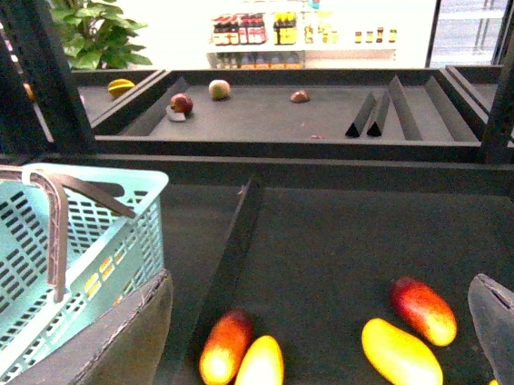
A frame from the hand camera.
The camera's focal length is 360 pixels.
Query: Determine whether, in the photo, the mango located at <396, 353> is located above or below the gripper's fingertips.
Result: below
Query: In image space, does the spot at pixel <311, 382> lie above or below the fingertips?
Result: below
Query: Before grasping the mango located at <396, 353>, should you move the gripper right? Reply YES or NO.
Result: YES
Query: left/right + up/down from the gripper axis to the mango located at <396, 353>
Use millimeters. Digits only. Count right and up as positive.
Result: [128, -332]
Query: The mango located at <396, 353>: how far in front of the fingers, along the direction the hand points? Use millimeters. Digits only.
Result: 231
